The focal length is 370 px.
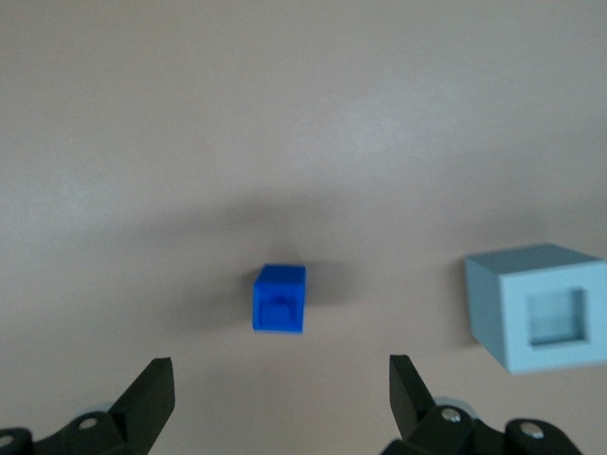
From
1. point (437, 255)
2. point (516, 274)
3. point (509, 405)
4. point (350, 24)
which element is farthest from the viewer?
point (509, 405)

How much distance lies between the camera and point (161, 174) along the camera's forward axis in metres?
0.381

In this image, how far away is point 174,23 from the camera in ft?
1.173

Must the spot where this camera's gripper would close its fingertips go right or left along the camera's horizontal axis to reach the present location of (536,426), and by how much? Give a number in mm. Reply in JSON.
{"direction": "right", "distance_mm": 65}

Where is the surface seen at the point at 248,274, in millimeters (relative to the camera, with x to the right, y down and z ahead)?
(-65, 50, 396)

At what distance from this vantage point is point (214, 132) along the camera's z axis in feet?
1.225

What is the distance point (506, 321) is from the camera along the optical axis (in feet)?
1.037

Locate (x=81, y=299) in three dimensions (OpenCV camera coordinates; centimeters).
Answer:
(-25.3, 7.9, 40.4)

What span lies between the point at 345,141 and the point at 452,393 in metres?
0.307

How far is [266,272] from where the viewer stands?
0.363m

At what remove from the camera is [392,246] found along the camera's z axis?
38.8cm

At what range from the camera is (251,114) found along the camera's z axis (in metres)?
0.370

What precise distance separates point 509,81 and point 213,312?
390mm

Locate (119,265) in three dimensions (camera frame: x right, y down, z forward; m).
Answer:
(-0.206, 0.041, 0.397)

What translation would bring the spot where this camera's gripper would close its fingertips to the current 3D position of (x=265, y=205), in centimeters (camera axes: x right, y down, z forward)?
(-3.5, -7.7, 22.9)

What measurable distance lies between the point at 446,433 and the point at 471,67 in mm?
366

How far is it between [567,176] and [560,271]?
122 mm

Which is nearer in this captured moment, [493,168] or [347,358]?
[493,168]

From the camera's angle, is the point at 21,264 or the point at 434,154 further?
the point at 21,264

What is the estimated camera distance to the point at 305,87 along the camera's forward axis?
365 millimetres

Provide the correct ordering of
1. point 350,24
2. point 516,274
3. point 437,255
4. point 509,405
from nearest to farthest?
point 516,274 < point 350,24 < point 437,255 < point 509,405

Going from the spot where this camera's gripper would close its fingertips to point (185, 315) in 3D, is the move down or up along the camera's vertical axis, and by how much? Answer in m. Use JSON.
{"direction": "down", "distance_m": 0.043}

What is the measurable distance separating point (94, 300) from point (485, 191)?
1.440ft

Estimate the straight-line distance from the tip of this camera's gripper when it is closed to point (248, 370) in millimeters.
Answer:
286

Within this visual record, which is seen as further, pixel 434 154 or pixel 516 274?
pixel 434 154

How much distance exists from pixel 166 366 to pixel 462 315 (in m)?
0.346

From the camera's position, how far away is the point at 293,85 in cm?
36.5
